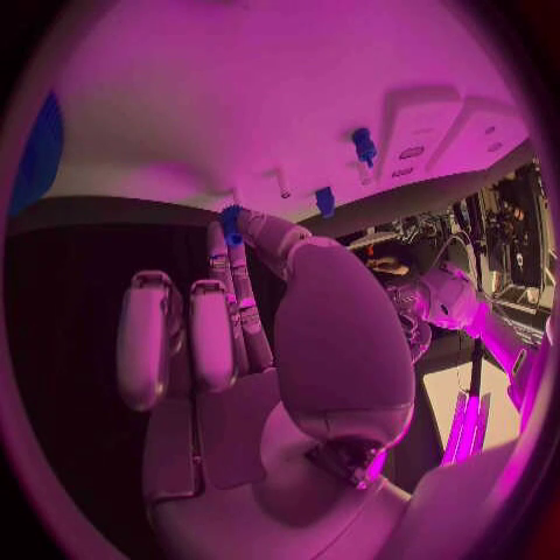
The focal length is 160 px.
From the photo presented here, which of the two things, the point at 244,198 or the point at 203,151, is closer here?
the point at 203,151

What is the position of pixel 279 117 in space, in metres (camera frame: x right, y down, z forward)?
(0.002, -0.070, 0.067)

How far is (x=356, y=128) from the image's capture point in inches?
3.11

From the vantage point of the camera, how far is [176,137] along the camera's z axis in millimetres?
58

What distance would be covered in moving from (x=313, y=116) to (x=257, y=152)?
40 mm

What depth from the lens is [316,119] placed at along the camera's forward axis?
0.234ft

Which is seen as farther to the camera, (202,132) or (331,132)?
(331,132)

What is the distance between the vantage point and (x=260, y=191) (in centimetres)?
14.3

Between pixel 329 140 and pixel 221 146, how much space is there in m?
0.072

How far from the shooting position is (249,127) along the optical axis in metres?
0.069

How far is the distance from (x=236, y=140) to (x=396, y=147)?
0.385 ft

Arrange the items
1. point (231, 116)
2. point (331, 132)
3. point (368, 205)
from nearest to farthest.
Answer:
point (231, 116) < point (331, 132) < point (368, 205)

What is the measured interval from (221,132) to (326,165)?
3.58 inches

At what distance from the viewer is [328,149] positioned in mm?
100

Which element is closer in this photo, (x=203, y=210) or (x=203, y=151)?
(x=203, y=151)

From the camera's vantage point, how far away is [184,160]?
75mm

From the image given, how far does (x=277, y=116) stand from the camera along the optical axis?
66 mm

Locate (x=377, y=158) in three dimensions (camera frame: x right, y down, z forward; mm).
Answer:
(92, -88, 109)

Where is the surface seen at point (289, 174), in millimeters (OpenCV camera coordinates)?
(12, -73, 125)

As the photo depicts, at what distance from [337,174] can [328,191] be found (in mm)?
24

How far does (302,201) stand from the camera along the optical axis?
189 mm

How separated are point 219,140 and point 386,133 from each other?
0.365ft

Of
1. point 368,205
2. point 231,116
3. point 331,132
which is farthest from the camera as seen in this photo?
point 368,205
